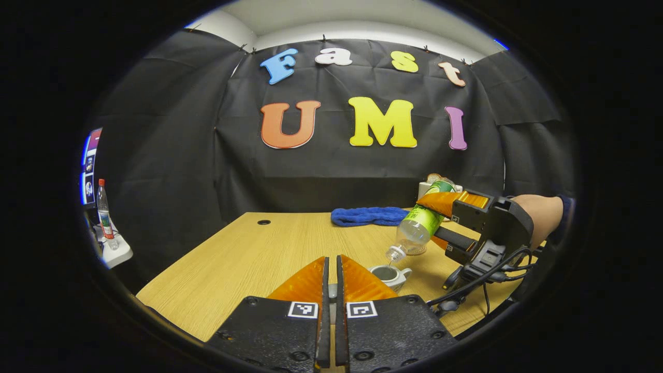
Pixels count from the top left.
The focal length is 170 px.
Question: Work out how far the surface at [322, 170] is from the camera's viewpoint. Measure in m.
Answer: approx. 0.72 m

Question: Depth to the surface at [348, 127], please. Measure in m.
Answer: approx. 0.72 m

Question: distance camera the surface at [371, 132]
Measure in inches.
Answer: approx. 28 in

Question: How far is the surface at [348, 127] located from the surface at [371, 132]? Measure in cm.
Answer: approx. 11 cm

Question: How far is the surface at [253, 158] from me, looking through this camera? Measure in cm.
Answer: approx. 71 cm

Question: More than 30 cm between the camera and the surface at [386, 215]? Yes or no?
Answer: yes

